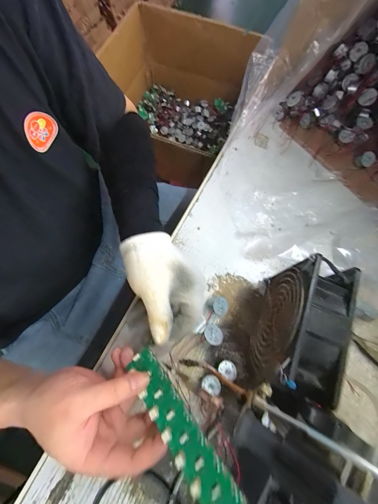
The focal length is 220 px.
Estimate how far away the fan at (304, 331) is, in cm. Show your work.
Edges: (316, 253), (291, 387)
True span ≈ 14.5 cm
Apparent span = sqrt((316 - 291)^2 + (387 - 253)^2) = 136 px
Distance from the camera = focal length * true span / apparent span = 220 * 14.5 / 136 = 23.5 cm
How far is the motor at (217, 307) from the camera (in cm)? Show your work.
Edges: (207, 299), (226, 313)
True span ≈ 3.0 cm
Apparent span = sqrt((226 - 207)^2 + (313 - 299)^2) = 24 px
Distance from the camera = focal length * true span / apparent span = 220 * 3.0 / 24 = 27.5 cm
